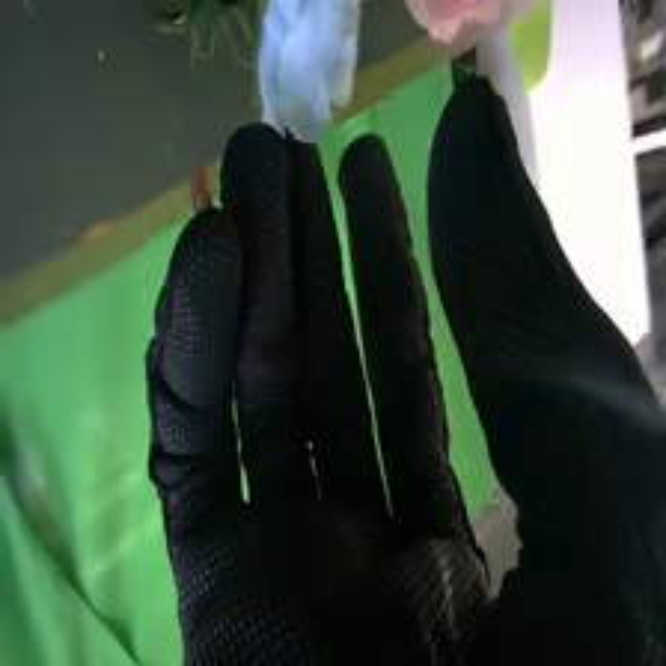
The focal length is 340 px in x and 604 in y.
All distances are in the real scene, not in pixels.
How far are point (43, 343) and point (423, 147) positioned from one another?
55.01 inches

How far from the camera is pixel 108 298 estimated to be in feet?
3.68

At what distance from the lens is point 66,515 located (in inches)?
44.11

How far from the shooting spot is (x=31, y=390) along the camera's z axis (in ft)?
3.53

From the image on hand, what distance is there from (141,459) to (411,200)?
3.761 feet

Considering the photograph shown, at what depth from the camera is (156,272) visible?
1151mm

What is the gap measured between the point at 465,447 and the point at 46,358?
1.58 meters

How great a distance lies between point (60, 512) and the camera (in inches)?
43.91

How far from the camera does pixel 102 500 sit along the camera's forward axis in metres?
1.15

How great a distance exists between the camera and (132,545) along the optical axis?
1.19m

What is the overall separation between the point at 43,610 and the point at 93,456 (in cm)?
31.9

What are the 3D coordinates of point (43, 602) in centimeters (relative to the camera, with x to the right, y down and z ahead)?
(-97.4, 50.7, 110.8)

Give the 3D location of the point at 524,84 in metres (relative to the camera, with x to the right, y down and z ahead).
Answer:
(1.395, -1.025, 2.467)

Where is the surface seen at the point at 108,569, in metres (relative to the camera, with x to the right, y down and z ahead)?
(-0.800, 0.471, 1.168)

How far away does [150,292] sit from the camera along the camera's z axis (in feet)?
3.78

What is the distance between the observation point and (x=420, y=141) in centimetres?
134.0

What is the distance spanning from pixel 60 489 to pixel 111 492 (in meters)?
0.15

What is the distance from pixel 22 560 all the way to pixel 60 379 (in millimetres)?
349
